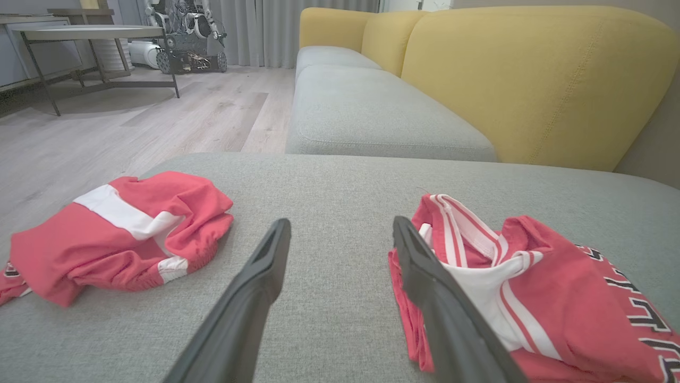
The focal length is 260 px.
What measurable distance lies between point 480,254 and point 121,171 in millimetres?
1326

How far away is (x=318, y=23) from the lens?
251.0cm

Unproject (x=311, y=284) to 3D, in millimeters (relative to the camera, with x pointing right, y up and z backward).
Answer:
(-26, -72, -229)

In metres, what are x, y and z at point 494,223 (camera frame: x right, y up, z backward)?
(0.187, -0.024, -0.311)

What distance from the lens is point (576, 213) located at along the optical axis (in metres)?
0.347

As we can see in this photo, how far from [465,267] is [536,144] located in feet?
2.075

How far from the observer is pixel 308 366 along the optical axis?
180 millimetres

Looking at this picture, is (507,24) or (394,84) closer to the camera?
(507,24)

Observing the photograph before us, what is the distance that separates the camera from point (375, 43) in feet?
6.696

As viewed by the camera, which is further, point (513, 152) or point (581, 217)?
point (513, 152)

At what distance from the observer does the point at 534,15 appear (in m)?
0.666

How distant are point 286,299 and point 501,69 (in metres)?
0.873

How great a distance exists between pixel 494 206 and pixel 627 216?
211 millimetres

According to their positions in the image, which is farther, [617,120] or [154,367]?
[617,120]

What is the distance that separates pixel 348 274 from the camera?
24.0cm

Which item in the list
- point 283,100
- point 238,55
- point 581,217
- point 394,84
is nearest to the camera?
point 581,217

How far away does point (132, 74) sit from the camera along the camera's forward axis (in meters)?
2.524

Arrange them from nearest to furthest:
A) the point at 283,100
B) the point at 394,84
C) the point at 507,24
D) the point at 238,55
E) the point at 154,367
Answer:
the point at 154,367 → the point at 507,24 → the point at 394,84 → the point at 283,100 → the point at 238,55

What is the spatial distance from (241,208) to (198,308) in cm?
12.9

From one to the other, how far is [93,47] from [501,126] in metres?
2.887

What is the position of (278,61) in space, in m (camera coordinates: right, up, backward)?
(-0.823, 1.886, -3.421)

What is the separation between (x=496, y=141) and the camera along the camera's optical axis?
0.749m

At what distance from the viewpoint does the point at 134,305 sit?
20.5cm
